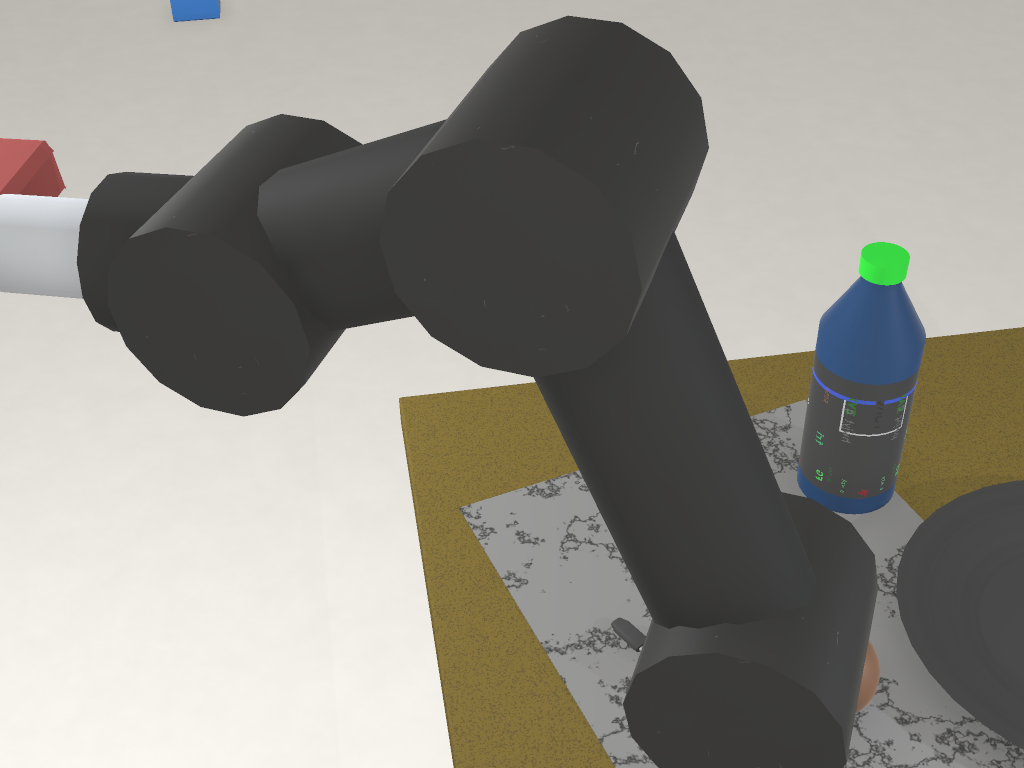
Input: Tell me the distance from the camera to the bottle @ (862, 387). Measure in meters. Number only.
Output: 0.890
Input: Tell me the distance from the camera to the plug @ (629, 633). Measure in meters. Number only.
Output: 0.867
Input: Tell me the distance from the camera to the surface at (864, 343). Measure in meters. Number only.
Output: 0.875
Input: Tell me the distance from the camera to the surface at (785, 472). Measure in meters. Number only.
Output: 0.993
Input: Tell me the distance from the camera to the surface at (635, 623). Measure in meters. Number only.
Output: 0.881
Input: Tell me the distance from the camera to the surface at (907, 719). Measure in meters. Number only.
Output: 0.818
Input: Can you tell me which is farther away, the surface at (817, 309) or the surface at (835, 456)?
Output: surface at (817, 309)
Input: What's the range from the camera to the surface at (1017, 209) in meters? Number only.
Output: 3.043
